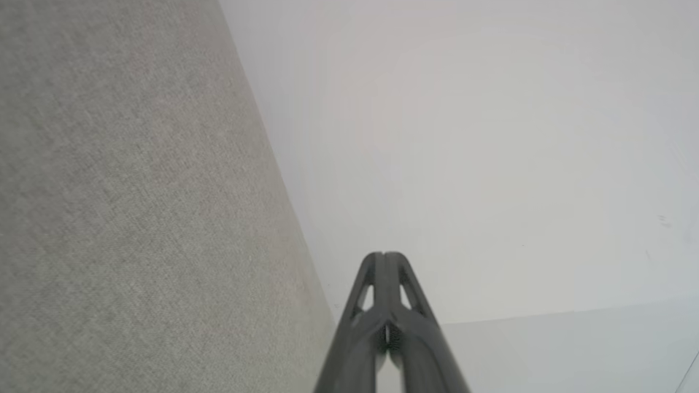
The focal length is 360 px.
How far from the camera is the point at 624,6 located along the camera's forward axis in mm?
361

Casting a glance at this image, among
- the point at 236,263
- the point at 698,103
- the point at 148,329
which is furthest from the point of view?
the point at 698,103

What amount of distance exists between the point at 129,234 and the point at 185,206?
4.5cm

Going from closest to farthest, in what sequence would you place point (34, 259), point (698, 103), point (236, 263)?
point (34, 259) → point (236, 263) → point (698, 103)

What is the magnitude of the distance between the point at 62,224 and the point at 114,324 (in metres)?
0.052

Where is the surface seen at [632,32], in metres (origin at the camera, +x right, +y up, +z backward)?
(0.317, 0.186, -0.368)

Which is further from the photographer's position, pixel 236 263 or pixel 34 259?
pixel 236 263

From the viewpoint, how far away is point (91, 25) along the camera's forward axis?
18.6 cm

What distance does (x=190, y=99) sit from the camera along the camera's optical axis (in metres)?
0.254

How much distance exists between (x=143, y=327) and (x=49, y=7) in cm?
15.4

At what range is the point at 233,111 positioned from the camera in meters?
0.309

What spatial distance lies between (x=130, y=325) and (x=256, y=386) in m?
0.119

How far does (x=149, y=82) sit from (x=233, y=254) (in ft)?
0.403

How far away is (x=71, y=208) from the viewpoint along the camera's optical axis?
6.35 inches

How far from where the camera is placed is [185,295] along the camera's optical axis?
0.215 meters

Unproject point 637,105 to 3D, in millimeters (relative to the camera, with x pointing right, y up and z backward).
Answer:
(351, 113, -399)

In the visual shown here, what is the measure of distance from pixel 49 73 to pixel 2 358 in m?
0.114

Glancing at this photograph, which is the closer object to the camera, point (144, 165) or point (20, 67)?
point (20, 67)

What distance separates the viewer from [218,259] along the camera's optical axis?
25.0 centimetres

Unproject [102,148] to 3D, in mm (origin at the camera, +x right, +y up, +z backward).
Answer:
(-118, 23, -181)

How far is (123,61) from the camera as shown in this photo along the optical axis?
0.666ft

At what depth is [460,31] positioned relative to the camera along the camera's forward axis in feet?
1.399
